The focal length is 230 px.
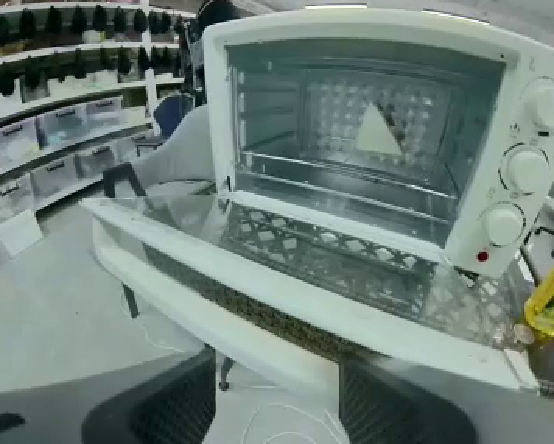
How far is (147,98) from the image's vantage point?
8.288 ft

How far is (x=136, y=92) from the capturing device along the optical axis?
2.441 metres

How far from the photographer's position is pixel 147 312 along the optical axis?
98.9cm

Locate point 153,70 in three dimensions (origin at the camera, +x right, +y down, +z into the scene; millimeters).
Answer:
(-1461, -1819, 2389)

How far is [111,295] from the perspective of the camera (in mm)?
1069

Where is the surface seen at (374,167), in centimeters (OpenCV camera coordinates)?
(21.0, -12.0, 48.8)

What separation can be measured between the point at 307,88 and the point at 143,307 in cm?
113.1

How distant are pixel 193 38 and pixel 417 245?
2105 millimetres

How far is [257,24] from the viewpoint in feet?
0.770

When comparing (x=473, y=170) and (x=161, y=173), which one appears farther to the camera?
(x=161, y=173)

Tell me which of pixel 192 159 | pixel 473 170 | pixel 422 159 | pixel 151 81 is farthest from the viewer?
pixel 151 81

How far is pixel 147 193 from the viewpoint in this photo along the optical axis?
0.922 metres

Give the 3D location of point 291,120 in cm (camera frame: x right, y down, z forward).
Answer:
(3.1, -21.7, 48.7)

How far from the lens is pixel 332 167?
1.721 ft

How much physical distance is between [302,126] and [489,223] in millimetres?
421

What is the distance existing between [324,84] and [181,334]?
101.9 cm

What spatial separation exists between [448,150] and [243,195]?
37.9 centimetres

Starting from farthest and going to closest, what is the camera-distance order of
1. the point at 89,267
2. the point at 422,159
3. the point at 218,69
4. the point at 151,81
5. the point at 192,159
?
the point at 151,81, the point at 89,267, the point at 192,159, the point at 422,159, the point at 218,69

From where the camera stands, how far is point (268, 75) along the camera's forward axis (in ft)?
1.206

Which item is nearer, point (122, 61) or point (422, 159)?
point (422, 159)

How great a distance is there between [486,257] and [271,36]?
35.6 centimetres

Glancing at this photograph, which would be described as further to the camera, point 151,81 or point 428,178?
point 151,81

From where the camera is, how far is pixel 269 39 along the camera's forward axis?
0.245 meters
